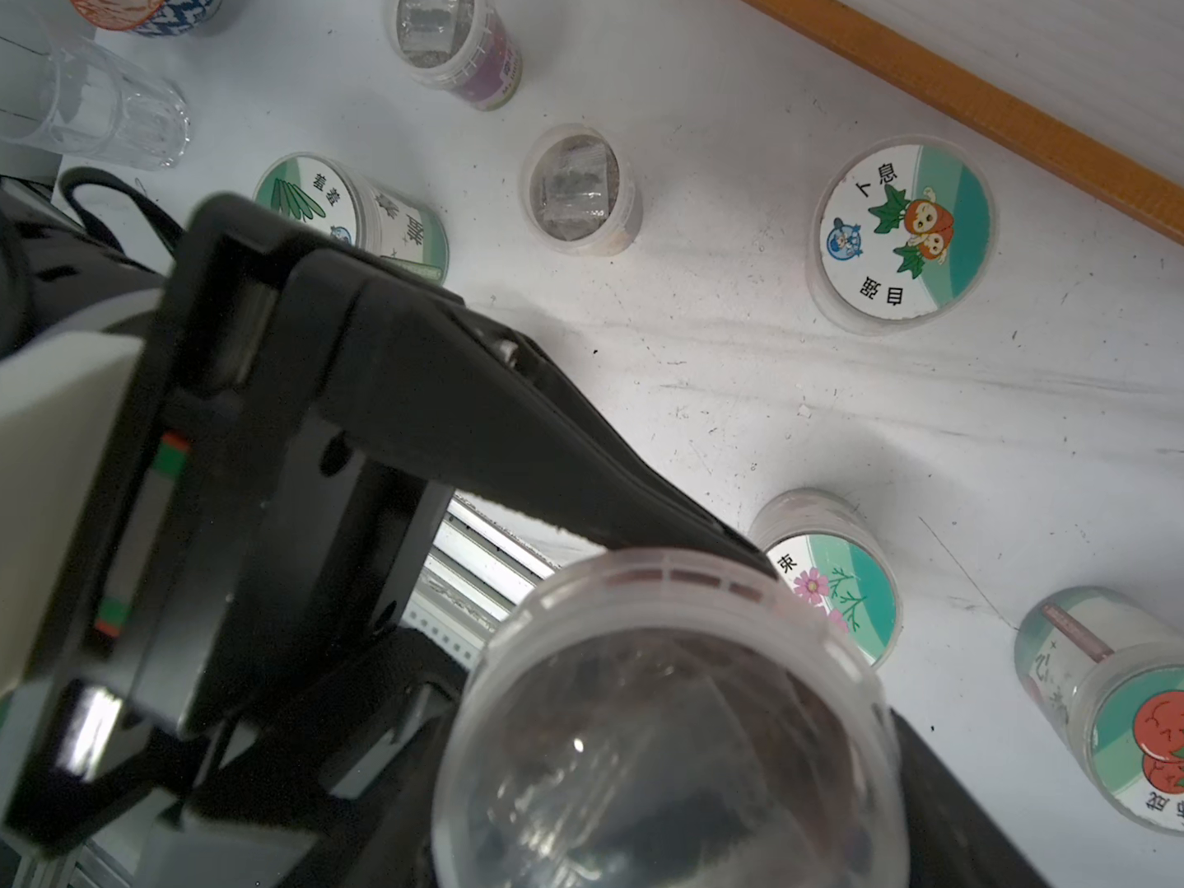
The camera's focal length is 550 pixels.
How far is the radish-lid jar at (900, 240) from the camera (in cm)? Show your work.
True size ≈ 8.1 cm
Opposite edges: (836, 176), (961, 301)
Size in the image = √((961 - 836)² + (301 - 176)²) = 177 px
Depth = focal length × true size / size in the image = 550 × 8.1 / 177 = 25.2 cm
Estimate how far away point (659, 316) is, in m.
0.375
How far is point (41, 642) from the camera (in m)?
0.082
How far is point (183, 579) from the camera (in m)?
0.081
